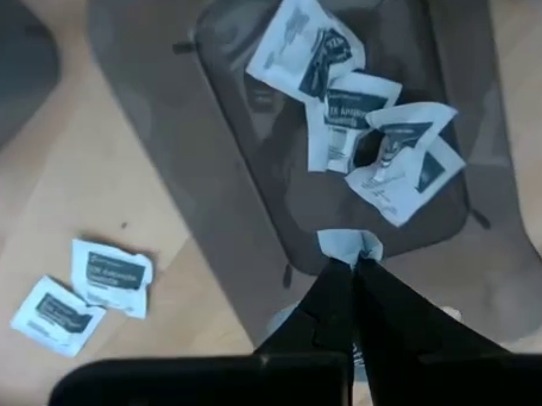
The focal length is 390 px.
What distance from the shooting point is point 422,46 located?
0.627ft

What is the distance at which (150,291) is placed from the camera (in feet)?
0.906

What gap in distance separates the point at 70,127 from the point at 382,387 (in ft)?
0.727

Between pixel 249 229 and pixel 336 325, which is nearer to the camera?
pixel 336 325

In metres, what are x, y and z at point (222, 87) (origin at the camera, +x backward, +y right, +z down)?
(-0.212, -0.025, -0.062)

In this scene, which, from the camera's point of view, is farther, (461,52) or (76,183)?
(76,183)

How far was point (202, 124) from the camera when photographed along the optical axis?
22.2 centimetres

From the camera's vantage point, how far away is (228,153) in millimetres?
227

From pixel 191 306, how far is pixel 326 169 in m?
0.140

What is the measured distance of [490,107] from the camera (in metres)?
0.200

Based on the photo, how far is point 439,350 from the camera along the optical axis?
0.055 meters

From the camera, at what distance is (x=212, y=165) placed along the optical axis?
0.232 metres

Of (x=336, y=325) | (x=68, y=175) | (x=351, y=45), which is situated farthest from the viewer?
(x=68, y=175)

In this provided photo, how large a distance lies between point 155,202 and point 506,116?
0.212 m

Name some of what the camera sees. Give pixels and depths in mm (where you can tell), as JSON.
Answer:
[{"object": "small white square packet", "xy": [348, 243]}, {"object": "smoky grey translucent plastic bin", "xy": [168, 128], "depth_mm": 225}]

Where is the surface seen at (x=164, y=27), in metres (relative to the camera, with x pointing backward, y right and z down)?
(-0.203, -0.054, -0.089)

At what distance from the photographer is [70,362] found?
0.312 metres

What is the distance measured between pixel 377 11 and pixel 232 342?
238 millimetres
